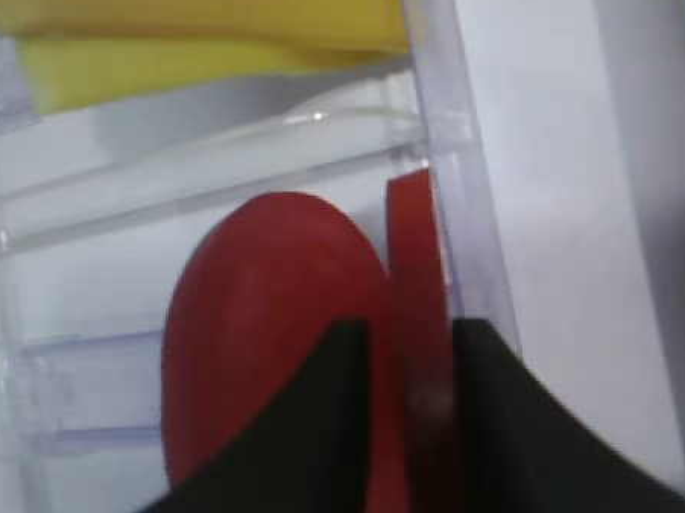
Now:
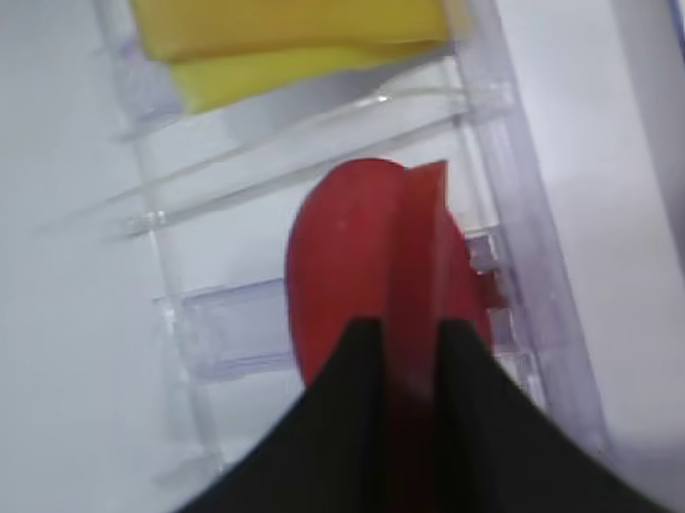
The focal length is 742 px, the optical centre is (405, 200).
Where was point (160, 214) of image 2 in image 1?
[1, 239]
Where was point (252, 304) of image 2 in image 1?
[113, 360]
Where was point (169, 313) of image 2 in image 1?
[2, 365]
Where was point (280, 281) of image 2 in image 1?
[155, 335]
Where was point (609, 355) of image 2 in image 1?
hidden
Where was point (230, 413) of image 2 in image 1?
[70, 498]
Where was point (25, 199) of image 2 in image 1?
out of view
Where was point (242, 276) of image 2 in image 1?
[102, 326]
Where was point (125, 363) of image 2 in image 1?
out of view
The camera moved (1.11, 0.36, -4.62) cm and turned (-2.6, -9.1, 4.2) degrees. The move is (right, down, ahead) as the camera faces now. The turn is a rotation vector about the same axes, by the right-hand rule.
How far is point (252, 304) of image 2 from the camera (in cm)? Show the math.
In image 1: (113, 360)
Lens distortion: small
Corrected for the turn = (113, 360) rotated by (2.6, 9.1, -4.2) degrees = (254, 334)
Parallax in y = 334 - 304 = 30 px
Pixels from centre = 334 - 200 = 134 px
Depth = (focal length · move down - pixels from centre · move ahead) / parallax = (742 · 0.36 - 134 · (-4.62)) / 30 = (267.12 - (-619.08)) / 30 = 886.2 / 30 = 29.5 cm
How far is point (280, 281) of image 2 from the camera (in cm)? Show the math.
In image 1: (155, 335)
Lens distortion: small
Corrected for the turn = (155, 335) rotated by (2.6, 9.1, -4.2) degrees = (291, 309)
Parallax in y = 309 - 281 = 28 px
Pixels from centre = 309 - 200 = 109 px
Depth = (focal length · move down - pixels from centre · move ahead) / parallax = (742 · 0.36 - 109 · (-4.62)) / 28 = (267.12 - (-503.58)) / 28 = 770.7 / 28 = 27.5 cm
